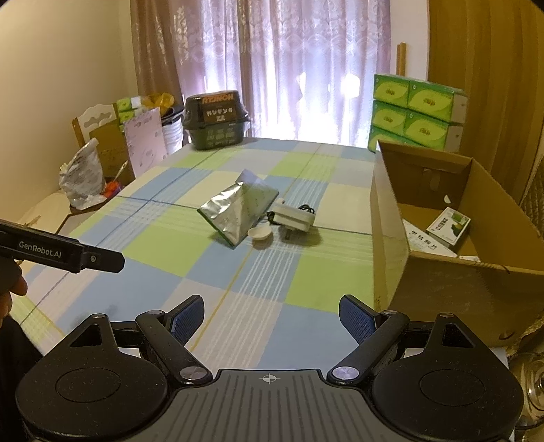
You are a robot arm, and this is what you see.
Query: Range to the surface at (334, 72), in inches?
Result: 53.4 in
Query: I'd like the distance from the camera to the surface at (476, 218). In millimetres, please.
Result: 372 mm
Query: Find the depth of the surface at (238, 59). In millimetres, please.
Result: 1404 mm
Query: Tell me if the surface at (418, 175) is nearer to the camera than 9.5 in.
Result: no
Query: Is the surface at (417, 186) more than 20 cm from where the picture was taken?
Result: yes
